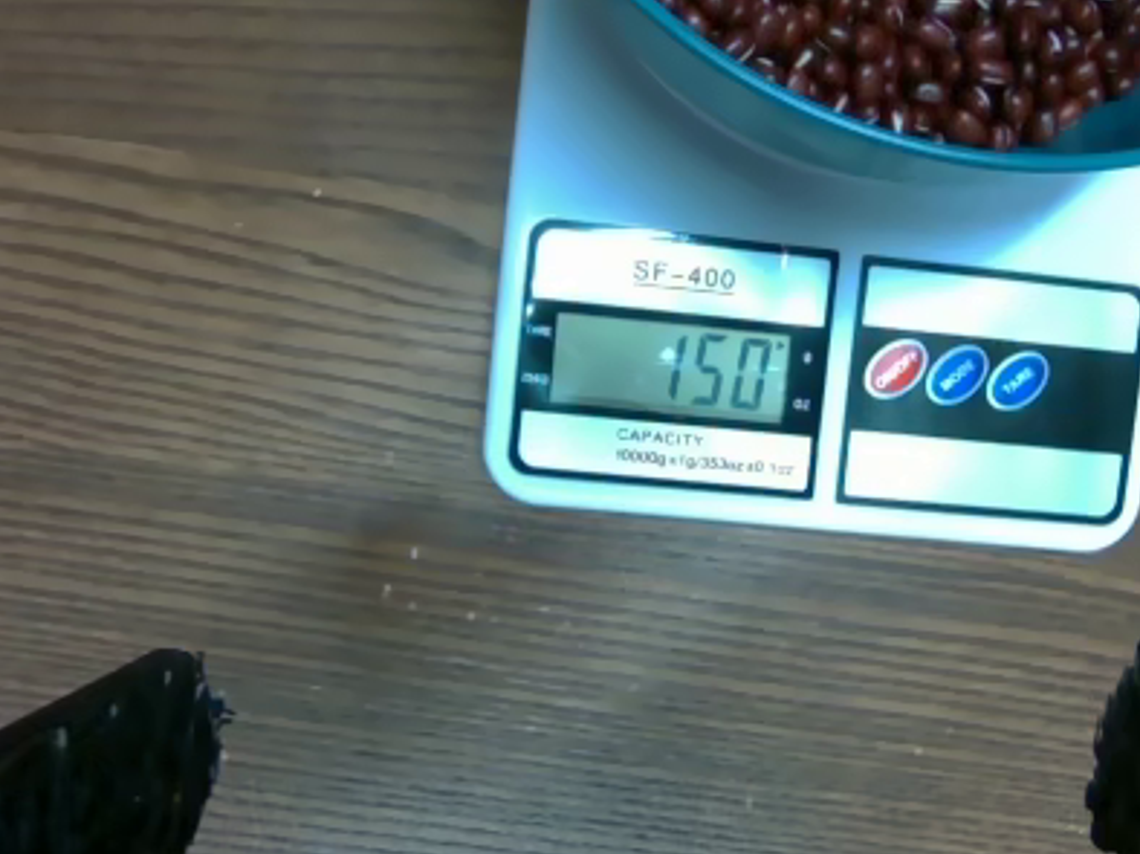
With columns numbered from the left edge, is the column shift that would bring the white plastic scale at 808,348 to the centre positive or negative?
negative
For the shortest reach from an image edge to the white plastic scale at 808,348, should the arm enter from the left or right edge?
right
